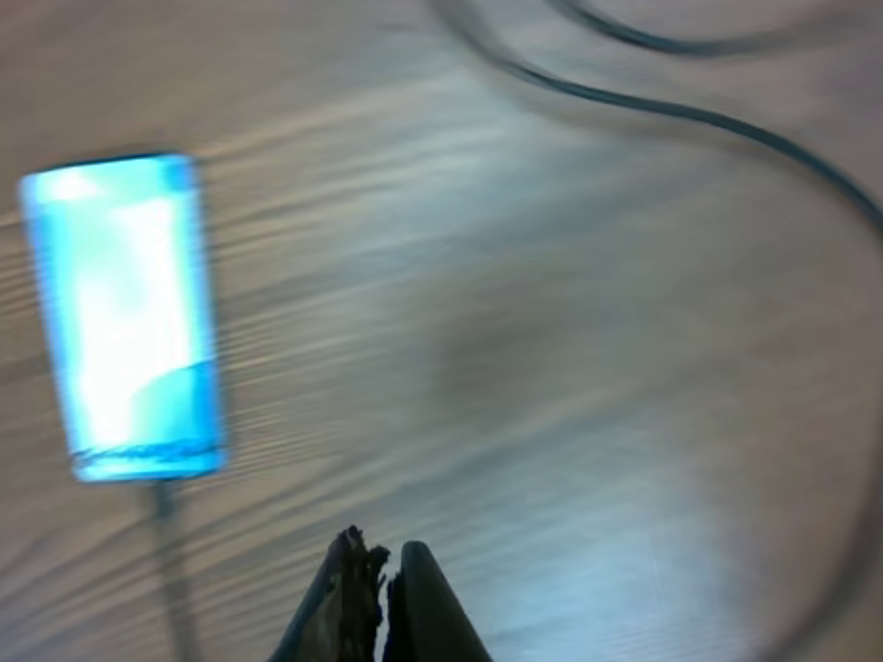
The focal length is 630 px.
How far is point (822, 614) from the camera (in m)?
0.301
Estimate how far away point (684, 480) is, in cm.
29.7
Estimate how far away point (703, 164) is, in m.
0.277
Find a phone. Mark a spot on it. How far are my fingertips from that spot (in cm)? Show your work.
Where the fingertips would meet: at (396, 571), depth ≈ 9.5 cm
Phone: at (110, 210), depth ≈ 29.8 cm
Ahead = object depth − fingertip depth = 29.8 − 9.5 = 20.3 cm
Right of the fingertips ≈ -13.8 cm
Down from the fingertips ≈ -9.9 cm
Total distance = √(ahead² + right² + down²) = √(20.3² + (-13.8)² + (-9.9)²) = 26.5 cm
